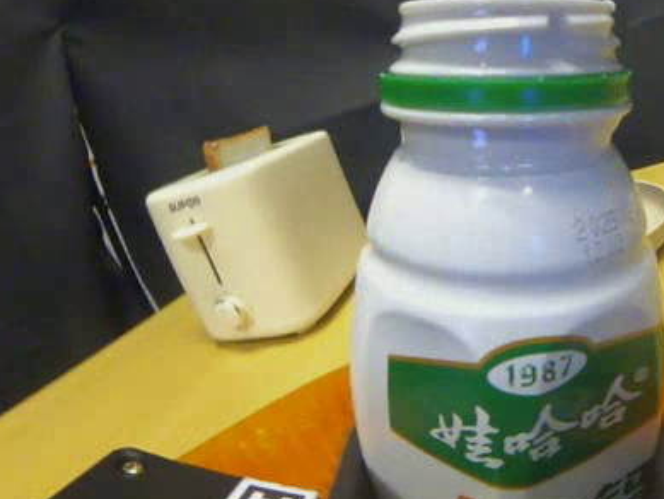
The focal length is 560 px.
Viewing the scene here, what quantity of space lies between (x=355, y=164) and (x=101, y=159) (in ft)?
1.528

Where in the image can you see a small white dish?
(656, 211)

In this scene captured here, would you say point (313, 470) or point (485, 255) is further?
point (313, 470)

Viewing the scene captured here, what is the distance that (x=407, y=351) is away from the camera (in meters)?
0.083

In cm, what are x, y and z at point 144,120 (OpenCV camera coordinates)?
(-32.0, -21.7, 87.0)

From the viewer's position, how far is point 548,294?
0.074 metres

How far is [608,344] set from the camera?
74mm

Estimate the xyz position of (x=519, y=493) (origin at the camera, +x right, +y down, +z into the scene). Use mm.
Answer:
(27, 49, 84)

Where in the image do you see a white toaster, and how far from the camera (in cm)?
(258,238), 41.2 cm

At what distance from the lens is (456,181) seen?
0.076 m

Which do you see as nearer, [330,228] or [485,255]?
[485,255]

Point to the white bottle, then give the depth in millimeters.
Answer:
(506, 318), 74 millimeters

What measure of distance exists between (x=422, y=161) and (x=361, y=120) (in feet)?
2.346

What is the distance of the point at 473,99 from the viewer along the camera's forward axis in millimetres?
69

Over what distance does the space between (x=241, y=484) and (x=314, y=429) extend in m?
0.030

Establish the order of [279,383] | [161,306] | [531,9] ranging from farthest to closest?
[161,306]
[279,383]
[531,9]

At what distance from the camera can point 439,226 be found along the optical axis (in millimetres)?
77

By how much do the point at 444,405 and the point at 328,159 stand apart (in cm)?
45.2

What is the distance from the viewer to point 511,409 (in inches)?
3.05

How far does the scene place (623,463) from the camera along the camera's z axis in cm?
8.5
